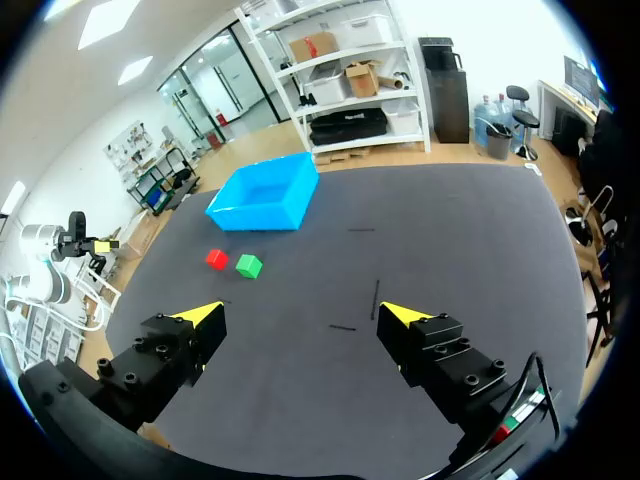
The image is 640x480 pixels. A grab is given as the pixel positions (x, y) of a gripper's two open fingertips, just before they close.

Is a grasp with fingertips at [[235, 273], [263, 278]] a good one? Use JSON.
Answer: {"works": true}

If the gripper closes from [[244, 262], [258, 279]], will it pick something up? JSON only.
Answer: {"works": true}

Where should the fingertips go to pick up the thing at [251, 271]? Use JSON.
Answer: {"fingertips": [[250, 252], [252, 288]]}

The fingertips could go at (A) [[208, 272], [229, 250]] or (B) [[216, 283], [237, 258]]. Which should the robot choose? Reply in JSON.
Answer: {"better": "A", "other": "misses"}

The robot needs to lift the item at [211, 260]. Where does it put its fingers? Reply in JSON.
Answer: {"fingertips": [[205, 272], [235, 250]]}

